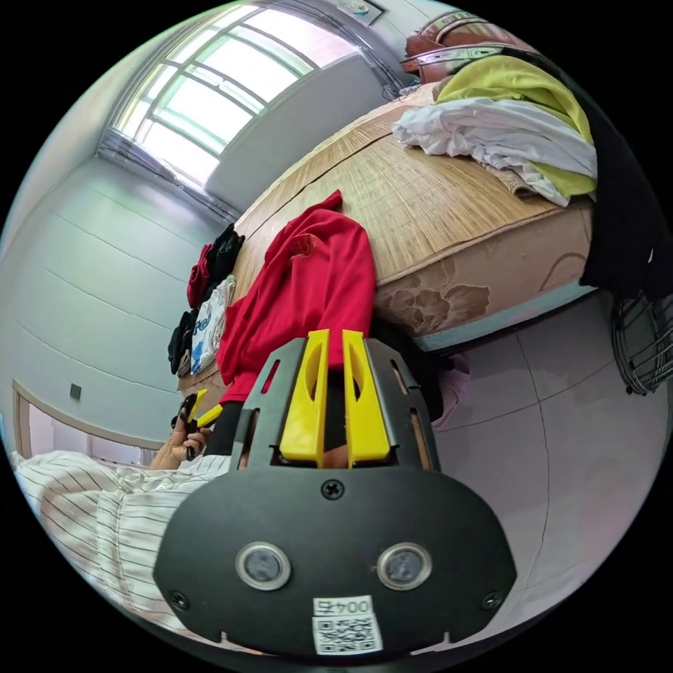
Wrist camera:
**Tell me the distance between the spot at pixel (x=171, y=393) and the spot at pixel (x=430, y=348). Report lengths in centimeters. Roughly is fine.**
268 centimeters

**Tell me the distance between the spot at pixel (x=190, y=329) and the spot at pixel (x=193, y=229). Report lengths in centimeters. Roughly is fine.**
268 centimeters

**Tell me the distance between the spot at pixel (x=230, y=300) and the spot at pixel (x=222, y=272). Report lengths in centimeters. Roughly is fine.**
34 centimeters

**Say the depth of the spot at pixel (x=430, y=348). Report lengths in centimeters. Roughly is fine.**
45 centimeters

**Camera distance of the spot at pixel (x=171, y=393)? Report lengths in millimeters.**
1855 millimeters

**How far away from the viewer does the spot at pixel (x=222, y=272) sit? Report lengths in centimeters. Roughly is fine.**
99 centimeters

